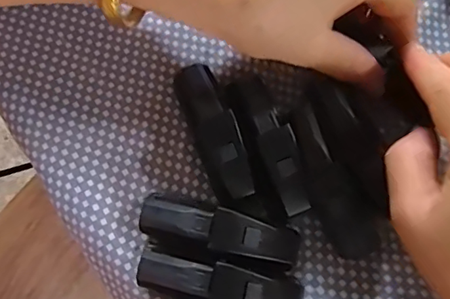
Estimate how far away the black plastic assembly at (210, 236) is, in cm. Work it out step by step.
Opposite edges: (140, 216), (297, 255)
Real size ~ 7.3 cm
Size in the image = sqrt((297 - 140)**2 + (255 - 216)**2) = 162 px
Focal length ~ 520 px
Depth = focal length * real size / size in the image = 520 * 7.3 / 162 = 23.4 cm
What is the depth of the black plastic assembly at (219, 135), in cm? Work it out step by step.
Opposite edges: (182, 68), (237, 208)
Real size ~ 7.2 cm
Size in the image = sqrt((237 - 182)**2 + (208 - 68)**2) = 150 px
Depth = focal length * real size / size in the image = 520 * 7.2 / 150 = 25.0 cm
